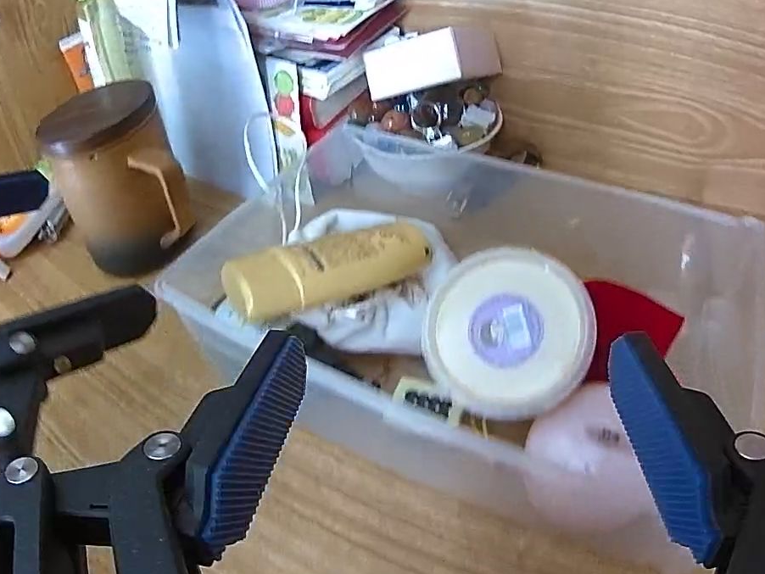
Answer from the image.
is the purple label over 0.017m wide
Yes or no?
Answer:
yes
